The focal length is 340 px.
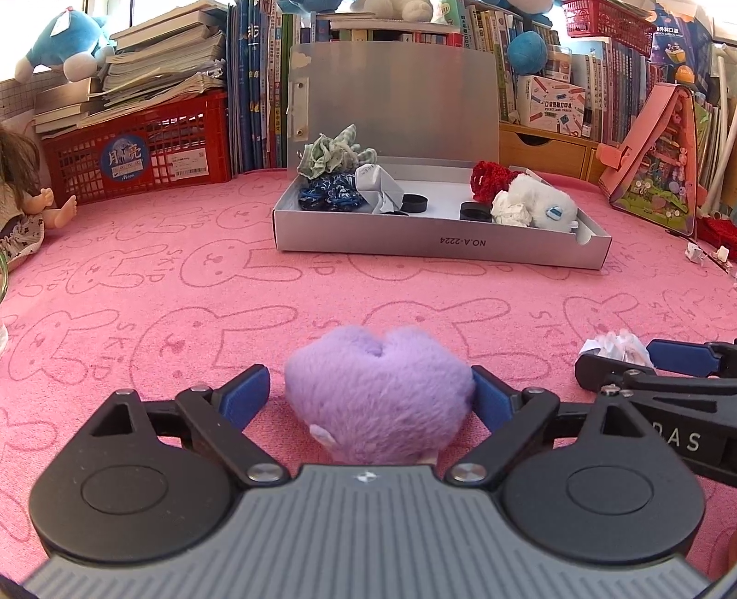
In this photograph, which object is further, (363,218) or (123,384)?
(363,218)

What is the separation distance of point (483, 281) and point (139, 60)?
550 mm

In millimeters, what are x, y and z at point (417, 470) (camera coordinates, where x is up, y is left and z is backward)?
(-35, -10, -61)

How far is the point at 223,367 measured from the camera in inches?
6.55

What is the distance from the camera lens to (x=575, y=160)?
1.643ft

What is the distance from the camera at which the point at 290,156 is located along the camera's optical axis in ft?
1.461

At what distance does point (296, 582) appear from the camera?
1.35 inches

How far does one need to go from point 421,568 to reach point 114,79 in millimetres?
621

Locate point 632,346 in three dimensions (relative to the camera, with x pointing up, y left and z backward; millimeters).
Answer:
(-33, -153, -155)

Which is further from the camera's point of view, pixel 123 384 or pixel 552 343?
pixel 552 343

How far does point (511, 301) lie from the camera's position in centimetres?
22.1

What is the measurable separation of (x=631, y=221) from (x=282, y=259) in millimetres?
488

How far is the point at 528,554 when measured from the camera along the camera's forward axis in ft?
0.120

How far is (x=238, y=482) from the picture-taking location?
5.8 centimetres

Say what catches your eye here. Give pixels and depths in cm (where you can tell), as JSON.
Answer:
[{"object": "doll", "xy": [18, 194]}, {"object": "fluffy purple plush", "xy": [377, 391], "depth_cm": 11.2}, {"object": "white plush", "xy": [548, 205], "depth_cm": 28.2}, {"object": "open grey box", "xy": [438, 242], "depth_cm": 25.7}, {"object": "red crate", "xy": [138, 157], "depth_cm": 42.4}]

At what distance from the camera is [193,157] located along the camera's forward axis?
437 mm

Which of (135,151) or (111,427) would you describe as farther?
(135,151)

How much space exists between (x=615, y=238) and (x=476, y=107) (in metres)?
0.272
